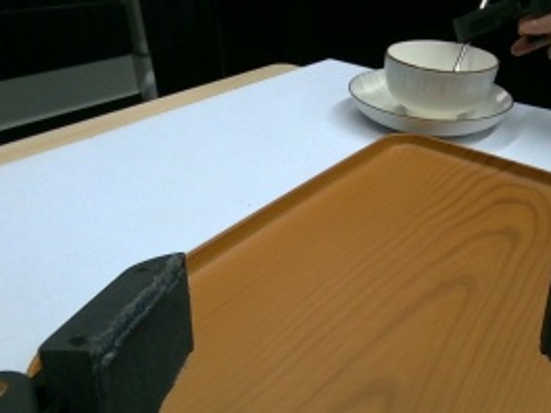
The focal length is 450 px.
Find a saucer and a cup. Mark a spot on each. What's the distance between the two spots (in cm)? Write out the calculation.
Saucer: pixel (378, 105), depth ≈ 49.1 cm
Cup: pixel (439, 92), depth ≈ 43.7 cm
Offset across the image ≈ 5.3 cm
Depth offset = 49.1 - 43.7 = 5.4 cm
Distance = √(offset across the image² + depth offset²) = √(5.3² + 5.4²) = 7.6 cm
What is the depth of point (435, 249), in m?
0.310
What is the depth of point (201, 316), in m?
0.253
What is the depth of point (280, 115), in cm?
51.0
